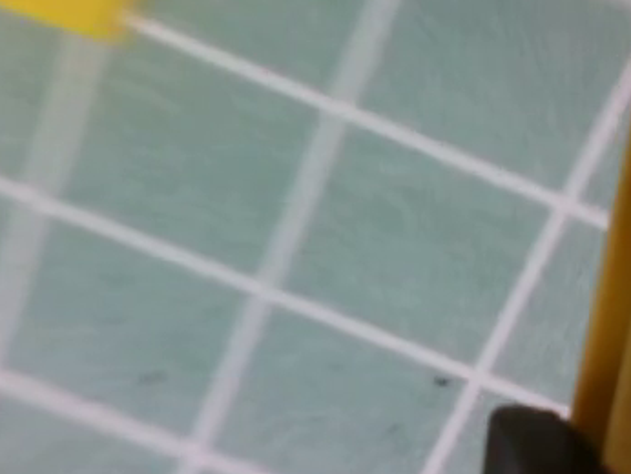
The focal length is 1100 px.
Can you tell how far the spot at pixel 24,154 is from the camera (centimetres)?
Around 21cm.
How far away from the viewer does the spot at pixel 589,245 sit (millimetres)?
The spot at pixel 589,245 sits about 228mm away.
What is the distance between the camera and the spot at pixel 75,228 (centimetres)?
I'd say 22cm.
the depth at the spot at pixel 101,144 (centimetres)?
It's 21cm away.
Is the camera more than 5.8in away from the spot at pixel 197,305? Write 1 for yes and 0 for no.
1
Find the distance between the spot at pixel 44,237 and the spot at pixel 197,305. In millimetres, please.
I'd say 34mm.
